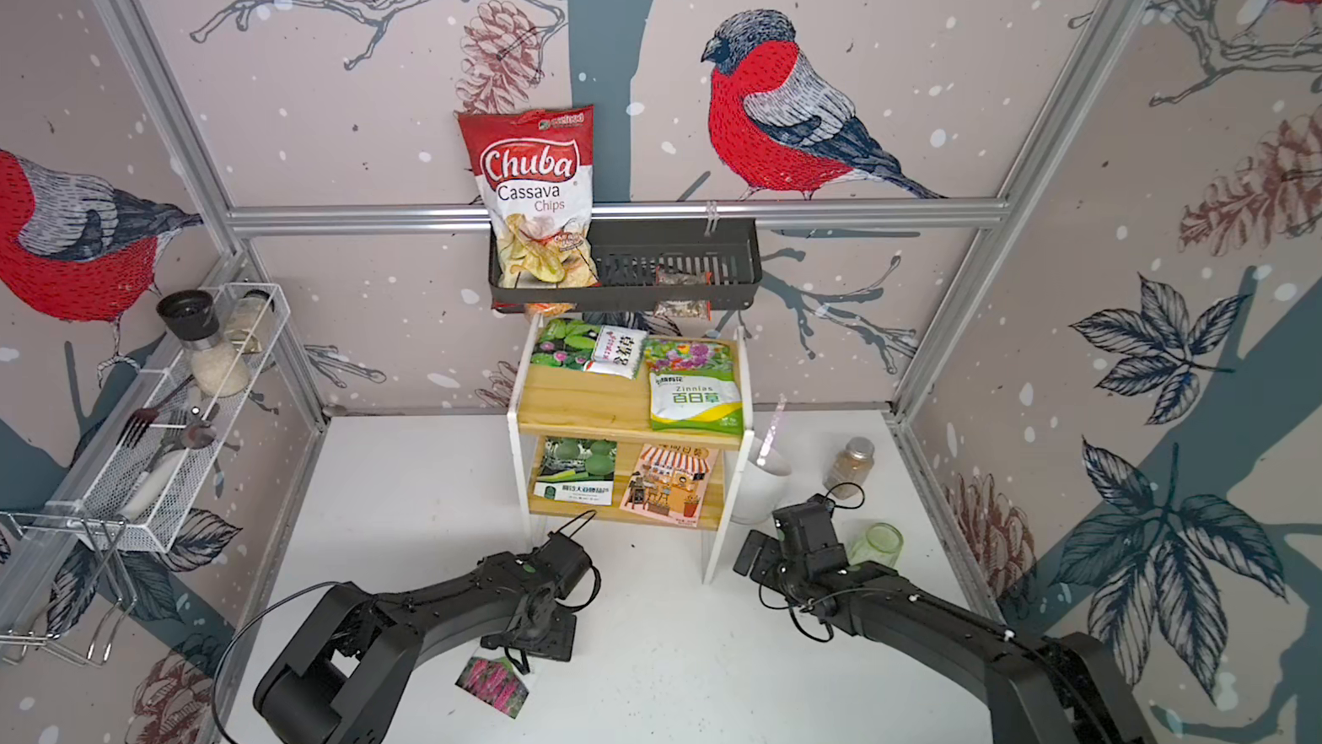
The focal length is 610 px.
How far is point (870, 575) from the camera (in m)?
0.661
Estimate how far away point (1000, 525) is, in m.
1.000
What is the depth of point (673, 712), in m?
0.863
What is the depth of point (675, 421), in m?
0.749
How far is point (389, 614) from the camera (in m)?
0.511
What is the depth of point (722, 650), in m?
0.916
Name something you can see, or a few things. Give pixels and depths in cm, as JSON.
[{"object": "white cup", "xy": [777, 463], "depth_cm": 102.8}, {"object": "dark green lower seed bag", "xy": [582, 471], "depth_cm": 93.0}, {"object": "pink straw spoon", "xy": [765, 446], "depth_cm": 103.5}, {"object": "wooden two-tier shelf", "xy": [620, 427], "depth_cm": 75.5}, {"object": "amber small bottle", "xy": [851, 466], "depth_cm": 103.5}, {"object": "pink shop picture packet", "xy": [672, 482], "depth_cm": 91.2}]
